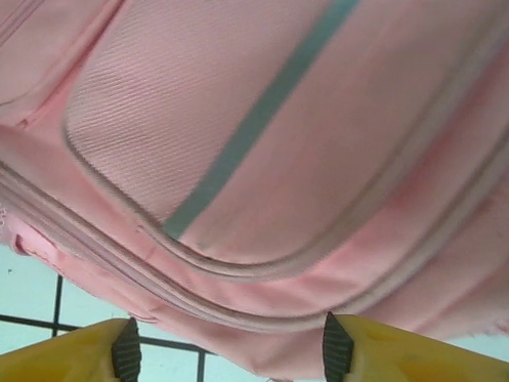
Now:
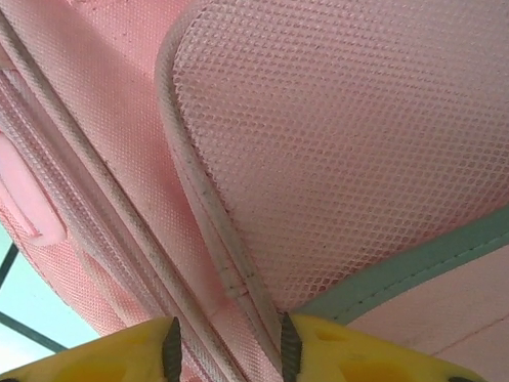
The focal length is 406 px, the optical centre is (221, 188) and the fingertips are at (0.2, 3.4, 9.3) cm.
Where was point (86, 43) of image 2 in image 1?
[33, 146]
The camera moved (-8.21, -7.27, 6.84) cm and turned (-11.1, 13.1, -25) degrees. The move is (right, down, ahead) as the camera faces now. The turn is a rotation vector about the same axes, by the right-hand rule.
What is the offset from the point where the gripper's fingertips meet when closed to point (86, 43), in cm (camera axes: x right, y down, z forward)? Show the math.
Match in image 1: (33, 146)
Lens distortion: small
Corrected for the turn = (33, 146) rotated by (11.1, -13.1, 25) degrees = (-46, -63)
Parallax in x = -46 − 86 = -132 px
Pixels from centre = -46 − 221 = -267 px
Depth = (focal length × move right − pixels from centre × move ahead) / parallax = (406 × (-8.21) − (-267) × 6.84) / (-132) = (-3333.26 − (-1826.28)) / (-132) = -1506.98 / (-132) = 11.4 cm
Right of the camera = (x − centre x) × depth / focal length = (86 − 221) × 11.4 / 406 = -3.8 cm
Down from the camera = (y − centre y) × depth / focal length = (43 − 188) × 11.4 / 406 = -4.1 cm
From the fingertips = (right, down, depth) − fingertips = (-3.8, -4.1, 11.4) − (0.2, 3.4, 9.3) = (-4.0, -7.5, 2.1) cm
If I closed now, would that point be between the fingertips? no
